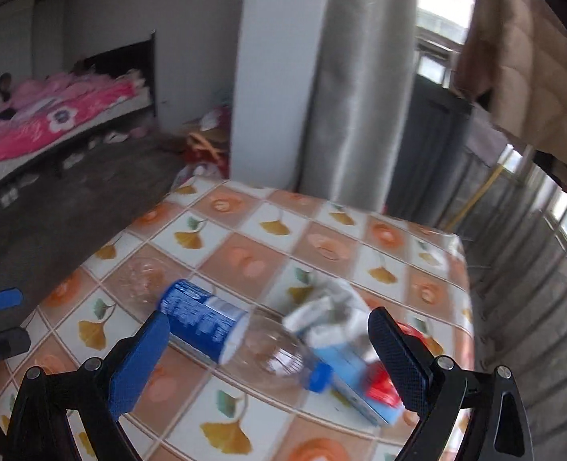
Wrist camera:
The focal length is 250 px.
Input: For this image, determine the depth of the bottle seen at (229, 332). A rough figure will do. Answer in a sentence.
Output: By my estimate, the bottle seen at (229, 332) is 8 in from the camera.
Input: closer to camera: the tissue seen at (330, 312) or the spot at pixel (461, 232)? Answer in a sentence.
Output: Comparing the tissue seen at (330, 312) and the spot at pixel (461, 232), the smaller distance from the camera belongs to the tissue seen at (330, 312).
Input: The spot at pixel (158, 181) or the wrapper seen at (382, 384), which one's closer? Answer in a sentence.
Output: Of the wrapper seen at (382, 384) and the spot at pixel (158, 181), nearest the camera position is the wrapper seen at (382, 384).
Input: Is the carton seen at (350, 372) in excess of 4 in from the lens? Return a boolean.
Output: true
